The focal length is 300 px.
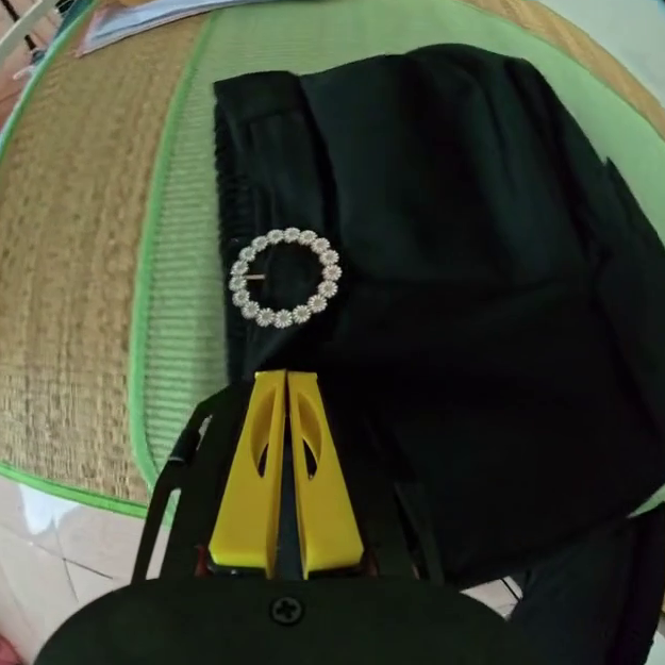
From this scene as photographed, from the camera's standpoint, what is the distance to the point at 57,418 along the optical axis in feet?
0.569

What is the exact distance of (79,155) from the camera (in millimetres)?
207

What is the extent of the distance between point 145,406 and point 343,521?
0.185 meters

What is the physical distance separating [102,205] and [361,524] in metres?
0.294

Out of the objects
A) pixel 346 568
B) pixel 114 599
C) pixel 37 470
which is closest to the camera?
pixel 114 599

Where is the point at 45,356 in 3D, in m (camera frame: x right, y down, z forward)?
(-0.242, 0.009, 0.179)

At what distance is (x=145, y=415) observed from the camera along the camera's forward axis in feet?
0.603

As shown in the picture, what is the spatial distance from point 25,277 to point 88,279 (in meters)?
0.089

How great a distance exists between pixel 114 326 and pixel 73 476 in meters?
0.135

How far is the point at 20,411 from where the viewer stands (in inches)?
6.61

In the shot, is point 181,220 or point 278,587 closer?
point 278,587

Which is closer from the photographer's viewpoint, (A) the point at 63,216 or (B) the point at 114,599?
(B) the point at 114,599

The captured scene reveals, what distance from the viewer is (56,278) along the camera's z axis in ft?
0.621

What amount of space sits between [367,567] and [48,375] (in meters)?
0.278

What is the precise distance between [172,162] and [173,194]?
3.4cm

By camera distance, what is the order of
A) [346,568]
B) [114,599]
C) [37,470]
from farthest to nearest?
[37,470] > [346,568] > [114,599]

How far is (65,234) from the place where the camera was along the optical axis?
0.641 feet

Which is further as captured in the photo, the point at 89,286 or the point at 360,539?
the point at 89,286

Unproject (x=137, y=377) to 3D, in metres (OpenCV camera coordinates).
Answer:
(-0.141, 0.028, 0.187)

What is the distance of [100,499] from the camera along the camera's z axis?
168mm

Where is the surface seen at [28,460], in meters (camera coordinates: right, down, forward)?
(-0.276, 0.105, 0.162)

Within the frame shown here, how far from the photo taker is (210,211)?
20.7 centimetres

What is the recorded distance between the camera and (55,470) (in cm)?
16.5
